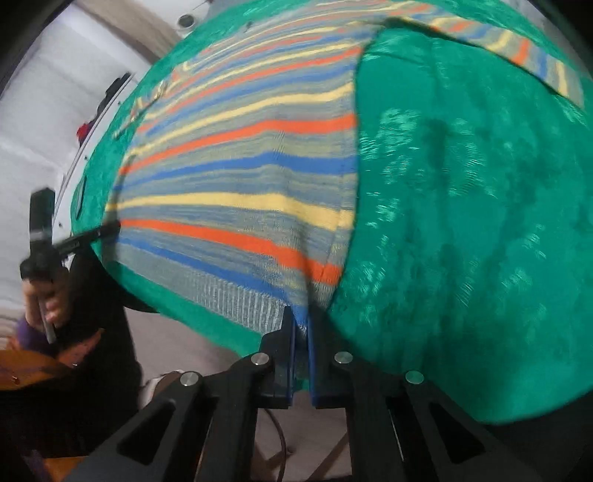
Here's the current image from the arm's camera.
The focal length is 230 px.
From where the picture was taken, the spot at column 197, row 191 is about 0.145 m away.
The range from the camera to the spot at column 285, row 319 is 0.100 m.
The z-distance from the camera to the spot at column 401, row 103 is 0.093 m.
